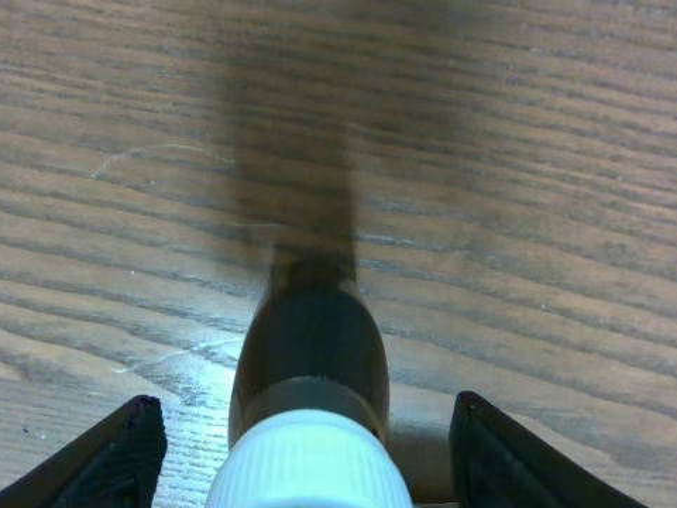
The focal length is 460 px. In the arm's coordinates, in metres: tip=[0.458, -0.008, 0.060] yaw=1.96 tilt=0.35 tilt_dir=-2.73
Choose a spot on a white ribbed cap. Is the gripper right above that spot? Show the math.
White ribbed cap: pixel (309, 460)
Where the gripper would land: (293, 328)
Offset right in the image ≈ 0.004 m
Offset up in the image ≈ 0.011 m (as if seen from straight overhead; perspective puts the point's pixel below the landing spot)
Image right, in the arm's axes = (cos(yaw), sin(yaw)) = (cos(1.96), sin(1.96)) = (-0.379, 0.925)
Image up, in the arm's axes = (-sin(yaw), cos(yaw)) = (-0.925, -0.379)
Move = offset right * image right + offset up * image up = 0.004 * (-0.379, 0.925) + 0.011 * (-0.925, -0.379) = (-0.012, 0.000) m
New position = tip + move = (0.458, -0.008) + (-0.012, 0.000) = (0.446, -0.008) m
Length of the move = sqrt((-0.012)^2 + 0.000^2) = 0.012 m
Lined up (within 0.02 m)? 0.012 < 0.02, so yes
